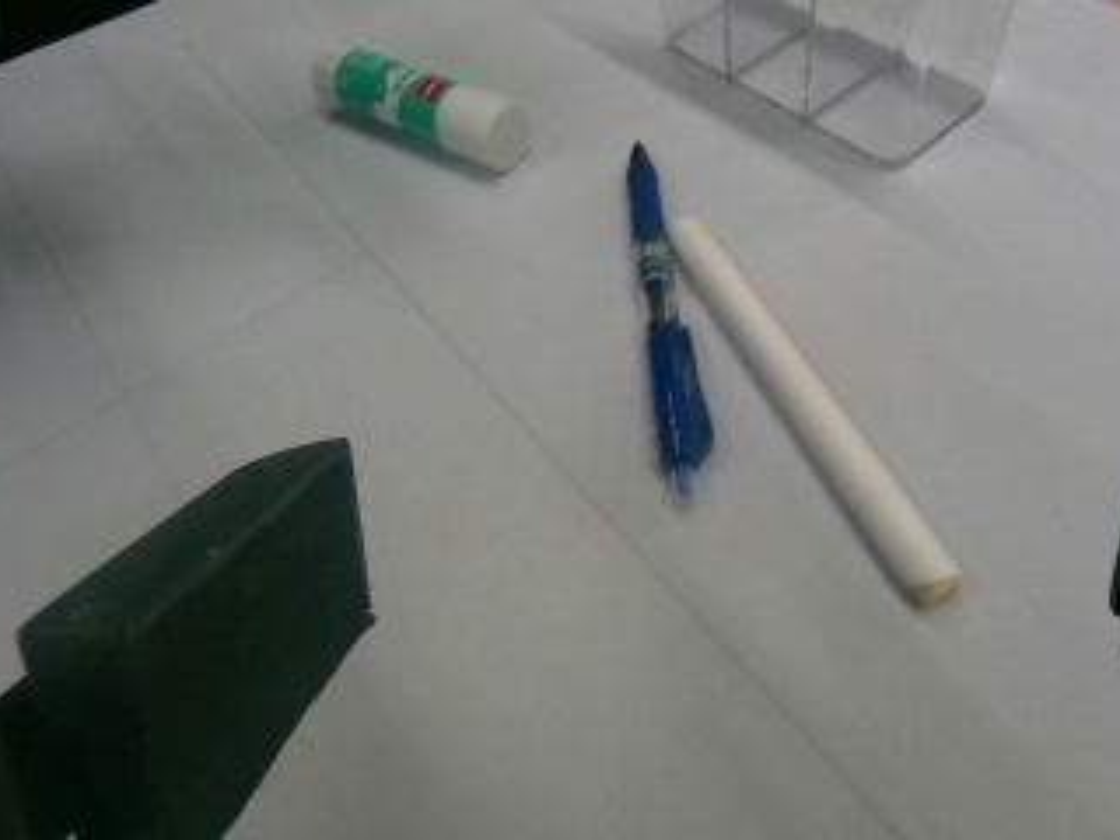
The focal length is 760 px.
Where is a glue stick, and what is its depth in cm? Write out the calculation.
Pixel: (442, 113)
Edges: (410, 133), (432, 74)
Apparent size = √((432 − 410)² + (133 − 74)²) = 63 px
True size ≈ 2.3 cm
Distance = focal length × true size / apparent size = 760 × 2.3 / 63 = 27.7 cm
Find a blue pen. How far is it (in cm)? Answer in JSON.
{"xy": [680, 411], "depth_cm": 21.3}
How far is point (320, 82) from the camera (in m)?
0.307
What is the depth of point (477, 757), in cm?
17.8
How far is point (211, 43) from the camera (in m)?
0.363
